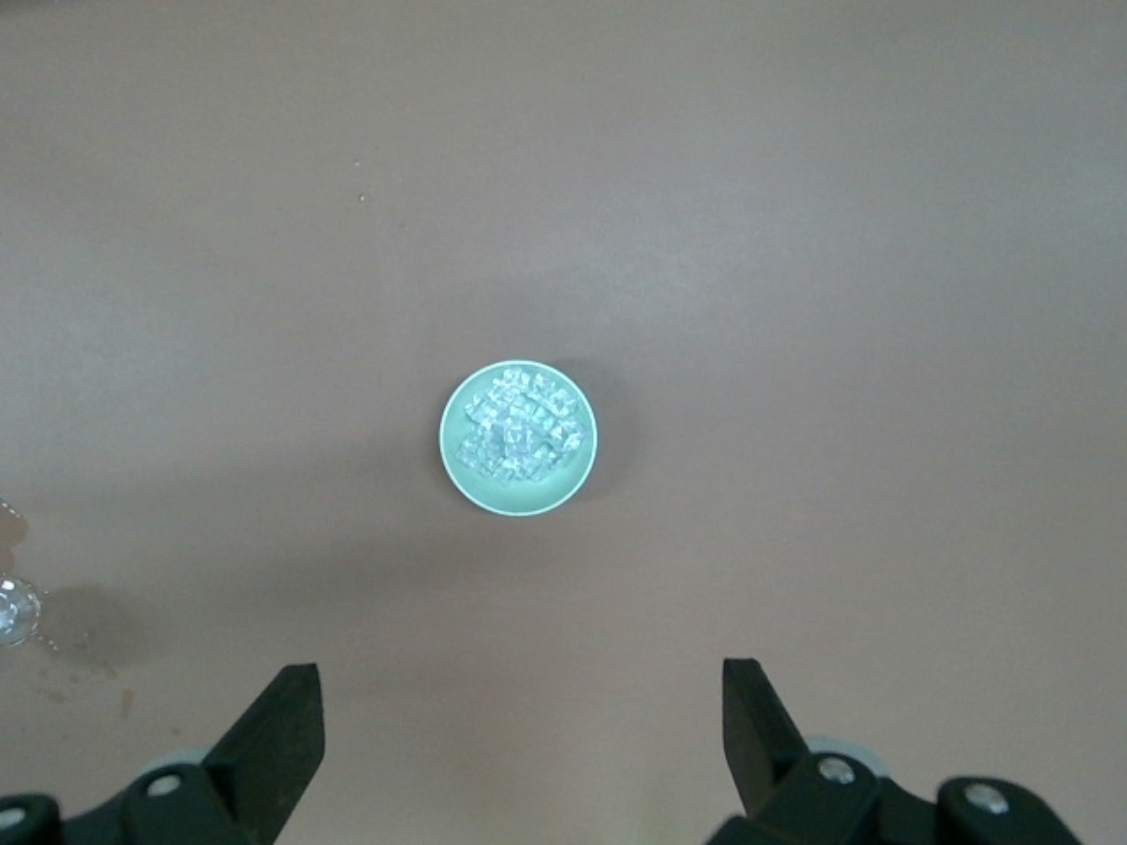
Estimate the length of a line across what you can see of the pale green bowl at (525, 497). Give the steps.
True span ≈ 13.7 cm
Opposite edges: (439, 438), (596, 438)
Span in the image = 596 - 439 = 157 px
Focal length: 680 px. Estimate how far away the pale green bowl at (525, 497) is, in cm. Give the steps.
Distance = focal length · true span / span in the image = 680 · 13.7 / 157 = 59.3 cm
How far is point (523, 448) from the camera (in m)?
0.612
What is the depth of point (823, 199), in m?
0.616
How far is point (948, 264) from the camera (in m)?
0.624
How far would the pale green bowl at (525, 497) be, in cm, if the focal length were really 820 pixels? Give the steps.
Distance = focal length · true span / span in the image = 820 · 13.7 / 157 = 71.6 cm
